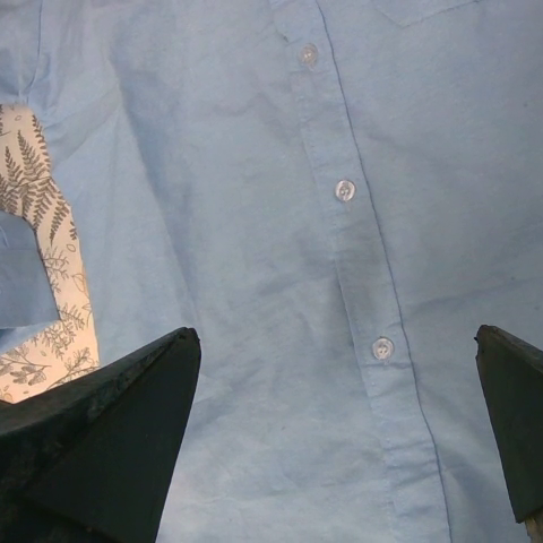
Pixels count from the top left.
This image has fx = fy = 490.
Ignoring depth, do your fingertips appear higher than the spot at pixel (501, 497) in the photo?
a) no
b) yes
b
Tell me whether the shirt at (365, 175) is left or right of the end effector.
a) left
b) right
b
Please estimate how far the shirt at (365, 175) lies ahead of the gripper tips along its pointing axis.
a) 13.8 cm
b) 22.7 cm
a
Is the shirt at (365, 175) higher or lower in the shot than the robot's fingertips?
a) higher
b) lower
a
